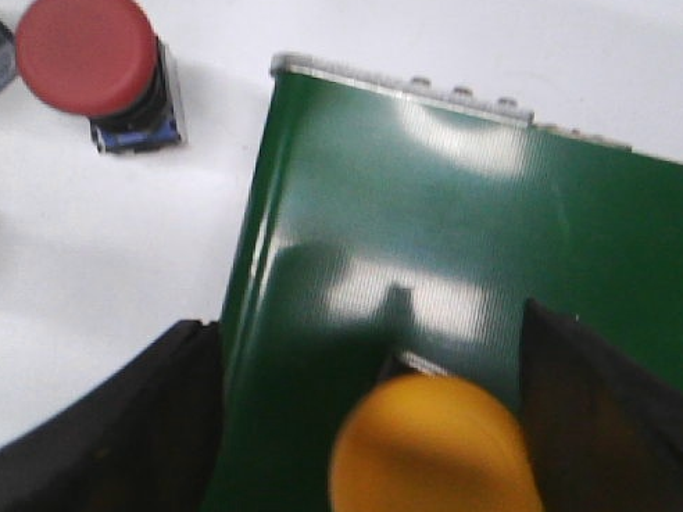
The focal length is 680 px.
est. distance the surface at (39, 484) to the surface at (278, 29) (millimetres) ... 231
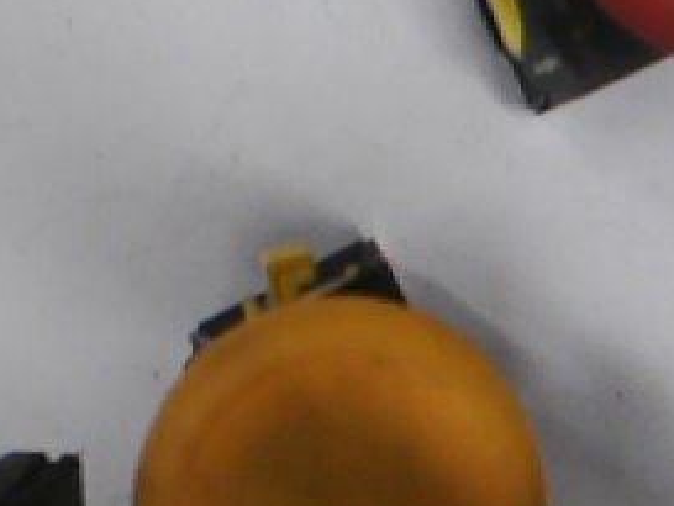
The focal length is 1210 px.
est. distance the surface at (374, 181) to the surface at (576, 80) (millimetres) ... 46
